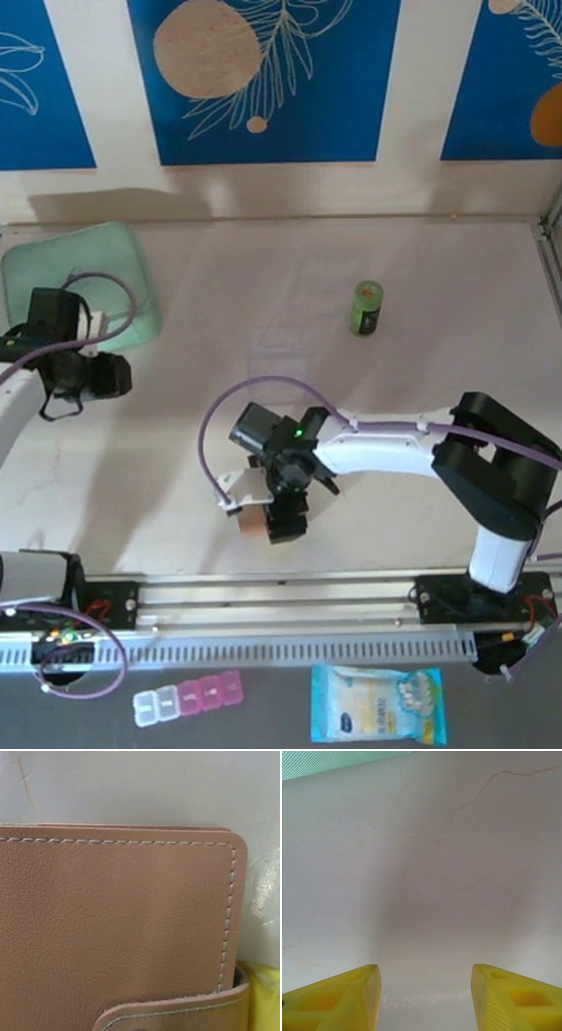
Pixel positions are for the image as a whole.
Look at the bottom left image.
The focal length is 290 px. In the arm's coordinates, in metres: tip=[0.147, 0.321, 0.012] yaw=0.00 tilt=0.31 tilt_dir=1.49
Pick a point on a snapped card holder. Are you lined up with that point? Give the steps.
Snapped card holder: pixel (90, 924)
Going straight down, the gripper lands at: (108, 975)
Error right in the image ≈ -0.005 m
Error up in the image ≈ 0.026 m
Image right, in the arm's axes = (cos(yaw), sin(yaw)) = (cos(0.00), sin(0.00)) = (1.000, 0.000)
Image up, in the arm's axes = (-sin(yaw), cos(yaw)) = (0.000, 1.000)
Move = error right × image right + error up × image up = -0.005 × (1.000, 0.000) + 0.026 × (0.000, 1.000) = (-0.005, 0.026) m
Target = tip + move = (0.147, 0.321) + (-0.005, 0.026) = (0.142, 0.347) m
Distance to move = √((-0.005)² + 0.026²) = 0.026 m
Lined up (within 0.02 m)? 0.026 ≥ 0.02, so no
